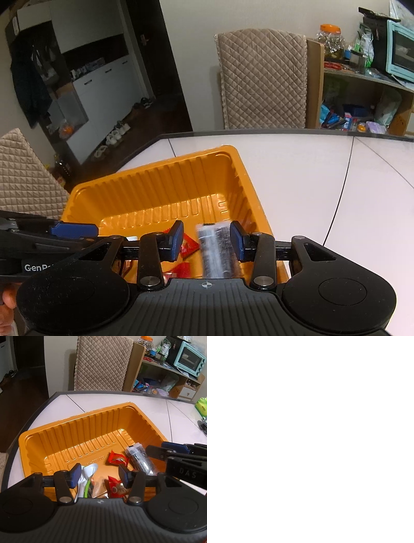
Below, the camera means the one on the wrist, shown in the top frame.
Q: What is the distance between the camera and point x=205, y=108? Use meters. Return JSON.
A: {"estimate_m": 1.279}
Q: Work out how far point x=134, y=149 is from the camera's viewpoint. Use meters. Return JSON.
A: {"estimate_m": 1.902}
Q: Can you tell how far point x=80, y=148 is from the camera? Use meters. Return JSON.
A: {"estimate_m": 1.766}
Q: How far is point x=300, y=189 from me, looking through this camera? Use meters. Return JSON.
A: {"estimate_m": 0.273}
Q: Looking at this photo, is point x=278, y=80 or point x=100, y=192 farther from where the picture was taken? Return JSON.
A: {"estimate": "point x=278, y=80"}
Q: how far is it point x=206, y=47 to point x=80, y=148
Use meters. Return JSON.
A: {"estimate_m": 1.646}
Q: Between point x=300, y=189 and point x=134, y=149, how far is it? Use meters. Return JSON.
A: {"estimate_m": 1.881}
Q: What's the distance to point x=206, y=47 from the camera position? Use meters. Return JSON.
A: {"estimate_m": 0.954}
